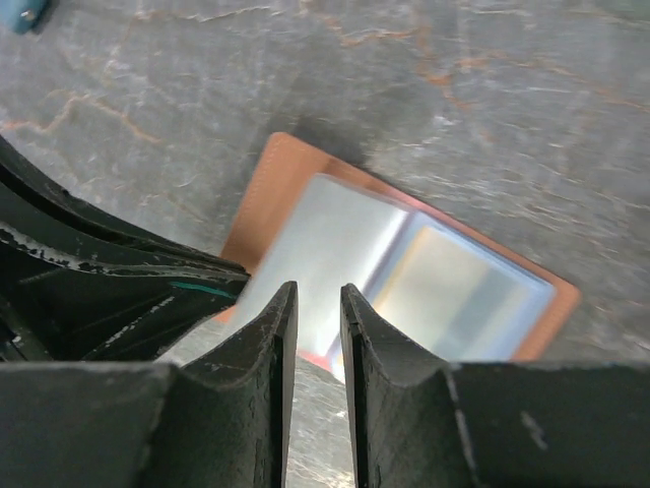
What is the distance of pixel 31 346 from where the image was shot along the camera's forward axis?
124mm

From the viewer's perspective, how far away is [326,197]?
0.650 feet

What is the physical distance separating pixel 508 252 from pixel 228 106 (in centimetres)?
16.9

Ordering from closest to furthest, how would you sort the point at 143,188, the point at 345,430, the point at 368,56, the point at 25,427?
1. the point at 25,427
2. the point at 368,56
3. the point at 345,430
4. the point at 143,188

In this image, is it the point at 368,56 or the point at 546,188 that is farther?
the point at 368,56

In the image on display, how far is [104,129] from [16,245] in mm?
183

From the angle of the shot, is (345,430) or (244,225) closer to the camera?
(244,225)

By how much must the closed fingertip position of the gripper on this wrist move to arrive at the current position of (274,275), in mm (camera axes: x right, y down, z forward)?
(-23, -2, 57)

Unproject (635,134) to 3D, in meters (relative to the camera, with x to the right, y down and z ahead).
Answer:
(0.130, -0.046, 0.164)

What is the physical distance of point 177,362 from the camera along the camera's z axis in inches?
10.25

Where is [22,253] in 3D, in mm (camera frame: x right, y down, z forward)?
(-87, 2, 114)

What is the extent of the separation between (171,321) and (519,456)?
6.30 inches

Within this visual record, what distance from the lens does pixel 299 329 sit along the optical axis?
0.218m

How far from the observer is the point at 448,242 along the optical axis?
18.3 cm

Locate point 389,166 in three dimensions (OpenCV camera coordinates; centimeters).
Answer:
(3.3, -4.0, 20.0)

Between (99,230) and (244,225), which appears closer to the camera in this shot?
(99,230)

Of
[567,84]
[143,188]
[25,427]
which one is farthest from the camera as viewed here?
[143,188]

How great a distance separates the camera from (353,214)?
0.199 meters

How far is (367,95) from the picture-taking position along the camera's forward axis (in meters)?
0.200

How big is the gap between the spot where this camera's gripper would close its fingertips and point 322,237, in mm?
59

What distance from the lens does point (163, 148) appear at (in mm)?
247

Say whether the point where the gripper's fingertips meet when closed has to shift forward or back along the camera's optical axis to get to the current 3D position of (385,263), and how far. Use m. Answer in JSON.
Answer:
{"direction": "forward", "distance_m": 0.047}

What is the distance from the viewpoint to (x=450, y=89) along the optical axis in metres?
0.187

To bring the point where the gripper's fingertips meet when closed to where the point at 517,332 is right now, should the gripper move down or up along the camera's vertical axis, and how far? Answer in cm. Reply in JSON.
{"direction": "down", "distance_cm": 2.2}

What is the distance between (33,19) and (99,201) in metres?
0.127

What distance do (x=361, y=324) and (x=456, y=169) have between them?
0.386ft

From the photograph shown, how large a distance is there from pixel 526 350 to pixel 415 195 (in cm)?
8.9
